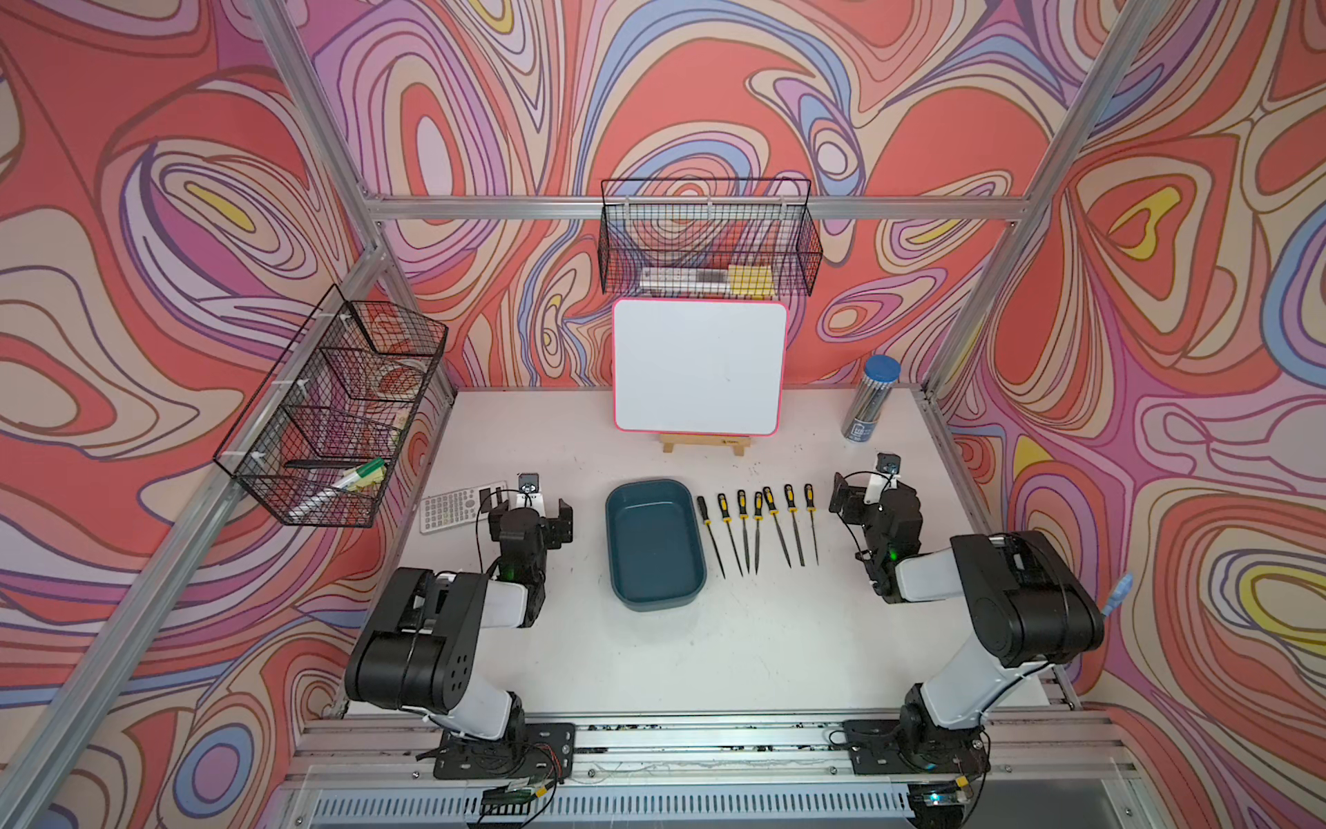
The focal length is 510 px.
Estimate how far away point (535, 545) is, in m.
0.747
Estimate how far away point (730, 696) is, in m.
0.811
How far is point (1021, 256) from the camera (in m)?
0.960
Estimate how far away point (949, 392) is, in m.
1.210
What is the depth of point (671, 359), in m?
1.029
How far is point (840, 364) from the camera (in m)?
1.226
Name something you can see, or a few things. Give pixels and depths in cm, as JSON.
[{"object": "yellow box in basket", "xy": [746, 282], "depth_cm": 83.8}, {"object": "pink framed whiteboard", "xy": [681, 365], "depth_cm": 102.6}, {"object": "white calculator", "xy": [446, 509], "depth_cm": 99.9}, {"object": "aluminium base rail", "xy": [626, 769], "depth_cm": 73.8}, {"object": "aluminium frame back bar", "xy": [1003, 208], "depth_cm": 91.2}]
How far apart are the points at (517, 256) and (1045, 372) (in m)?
0.999
